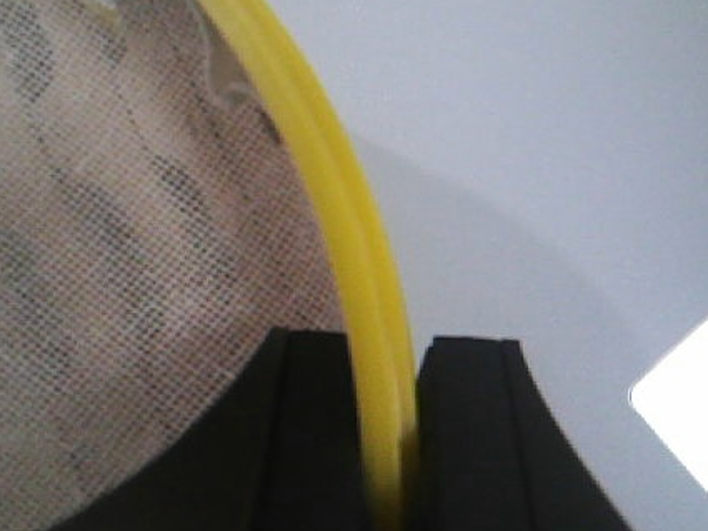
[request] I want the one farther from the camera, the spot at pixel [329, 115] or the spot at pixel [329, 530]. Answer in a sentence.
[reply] The spot at pixel [329, 115], it's more distant.
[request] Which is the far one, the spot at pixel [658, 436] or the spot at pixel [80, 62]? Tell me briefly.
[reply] Looks like the spot at pixel [658, 436].
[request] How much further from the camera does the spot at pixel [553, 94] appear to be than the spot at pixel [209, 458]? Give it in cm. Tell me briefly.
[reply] Looks like 16.4 cm.
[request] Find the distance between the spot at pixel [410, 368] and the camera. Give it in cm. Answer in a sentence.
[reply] It's 10.0 cm away.
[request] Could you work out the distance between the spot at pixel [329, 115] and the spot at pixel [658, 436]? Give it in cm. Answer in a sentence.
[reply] It comes to 17.6 cm.
